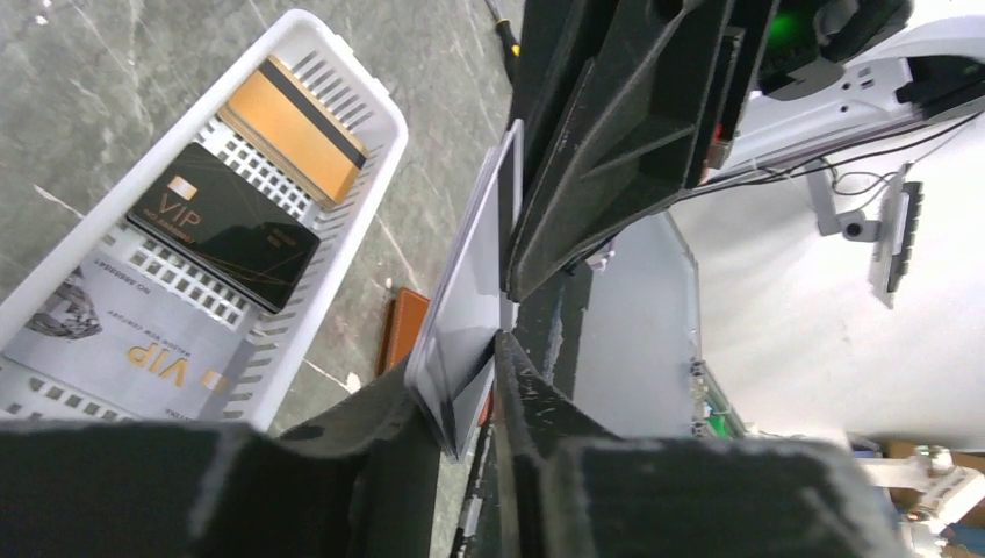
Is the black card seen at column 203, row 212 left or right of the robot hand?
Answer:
left
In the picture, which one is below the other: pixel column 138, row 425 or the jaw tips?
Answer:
pixel column 138, row 425
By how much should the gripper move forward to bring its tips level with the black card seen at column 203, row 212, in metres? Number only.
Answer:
0.107
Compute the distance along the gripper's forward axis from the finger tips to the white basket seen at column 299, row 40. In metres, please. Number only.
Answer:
0.234
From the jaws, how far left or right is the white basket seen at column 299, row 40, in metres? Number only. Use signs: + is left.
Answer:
+0.117
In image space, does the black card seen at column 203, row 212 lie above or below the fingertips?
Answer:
above
